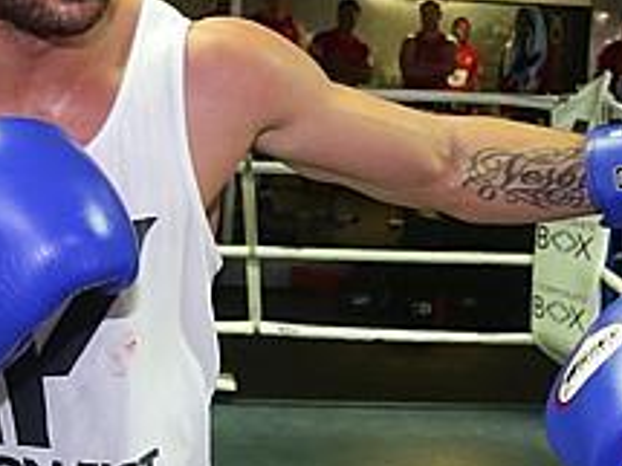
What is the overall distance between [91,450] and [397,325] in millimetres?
4803

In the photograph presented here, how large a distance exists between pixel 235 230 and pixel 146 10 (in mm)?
6607

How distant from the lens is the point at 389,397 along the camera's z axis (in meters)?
4.64

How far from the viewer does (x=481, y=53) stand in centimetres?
995

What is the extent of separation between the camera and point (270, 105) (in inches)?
55.5

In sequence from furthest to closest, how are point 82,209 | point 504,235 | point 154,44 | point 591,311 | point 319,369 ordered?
point 504,235 → point 319,369 → point 591,311 → point 154,44 → point 82,209

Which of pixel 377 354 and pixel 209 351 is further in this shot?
pixel 377 354

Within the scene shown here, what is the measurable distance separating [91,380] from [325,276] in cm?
603

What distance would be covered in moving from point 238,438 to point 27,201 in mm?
3017

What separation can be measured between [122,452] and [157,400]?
61 millimetres

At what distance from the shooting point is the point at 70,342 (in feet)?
4.15

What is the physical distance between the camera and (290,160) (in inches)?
58.4

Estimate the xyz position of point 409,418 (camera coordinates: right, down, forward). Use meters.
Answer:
(0.35, 0.65, 4.28)

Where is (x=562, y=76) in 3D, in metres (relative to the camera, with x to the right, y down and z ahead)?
(2.07, -1.29, 9.96)

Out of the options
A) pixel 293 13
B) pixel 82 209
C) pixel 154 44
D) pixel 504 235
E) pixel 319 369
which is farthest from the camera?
pixel 293 13

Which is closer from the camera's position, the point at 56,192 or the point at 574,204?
the point at 56,192

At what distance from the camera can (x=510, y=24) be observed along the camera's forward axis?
32.8 ft

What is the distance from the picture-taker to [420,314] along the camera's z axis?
6.00 meters

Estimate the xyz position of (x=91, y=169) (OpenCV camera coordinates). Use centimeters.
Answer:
(-19, -6, 115)

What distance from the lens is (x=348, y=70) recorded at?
831 centimetres

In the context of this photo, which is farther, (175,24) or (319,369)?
(319,369)

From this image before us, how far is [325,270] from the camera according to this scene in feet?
24.2

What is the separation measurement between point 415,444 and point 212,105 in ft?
9.20
